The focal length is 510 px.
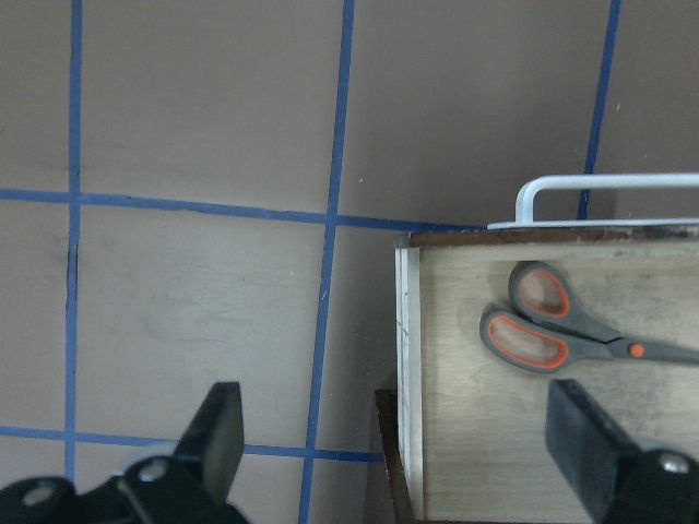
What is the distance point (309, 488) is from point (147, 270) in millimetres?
274

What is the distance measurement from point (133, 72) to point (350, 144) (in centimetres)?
20.6

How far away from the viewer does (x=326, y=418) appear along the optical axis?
515mm

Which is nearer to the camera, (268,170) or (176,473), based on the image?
(176,473)

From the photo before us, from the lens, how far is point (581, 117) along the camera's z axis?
0.480 meters

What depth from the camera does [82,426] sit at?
1.666 feet

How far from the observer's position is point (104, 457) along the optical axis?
1.684 feet

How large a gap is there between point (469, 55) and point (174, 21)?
26.9cm

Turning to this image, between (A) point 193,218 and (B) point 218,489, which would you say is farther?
(A) point 193,218

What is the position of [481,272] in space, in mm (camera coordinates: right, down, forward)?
(92, 9, 385)

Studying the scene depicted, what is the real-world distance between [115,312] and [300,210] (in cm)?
20.6

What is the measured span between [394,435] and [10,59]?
475 mm

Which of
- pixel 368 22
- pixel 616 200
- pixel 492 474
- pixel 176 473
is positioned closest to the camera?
pixel 176 473

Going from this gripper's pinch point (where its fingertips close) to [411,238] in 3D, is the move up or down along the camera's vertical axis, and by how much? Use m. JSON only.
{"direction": "up", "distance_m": 0.052}

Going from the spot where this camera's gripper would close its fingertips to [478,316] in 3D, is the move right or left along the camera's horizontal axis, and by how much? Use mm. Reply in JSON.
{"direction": "right", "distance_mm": 79}

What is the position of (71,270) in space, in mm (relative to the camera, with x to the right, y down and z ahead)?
(-274, 9, 486)

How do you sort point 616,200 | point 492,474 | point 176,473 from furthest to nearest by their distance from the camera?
point 616,200, point 492,474, point 176,473

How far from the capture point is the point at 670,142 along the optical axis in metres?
0.486

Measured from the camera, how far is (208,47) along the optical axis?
1.514 feet

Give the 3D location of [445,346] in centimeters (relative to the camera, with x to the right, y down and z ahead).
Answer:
(6.5, 6.5, 38.4)

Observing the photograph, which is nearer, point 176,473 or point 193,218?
point 176,473

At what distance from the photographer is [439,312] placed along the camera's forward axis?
1.258 ft

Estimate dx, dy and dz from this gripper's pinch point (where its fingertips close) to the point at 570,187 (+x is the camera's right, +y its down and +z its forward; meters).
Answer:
(0.133, -0.089, 0.187)

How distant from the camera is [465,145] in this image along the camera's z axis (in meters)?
0.481

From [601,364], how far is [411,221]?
20.5 centimetres

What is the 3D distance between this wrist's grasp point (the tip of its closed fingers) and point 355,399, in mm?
368

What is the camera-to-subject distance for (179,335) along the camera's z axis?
498mm
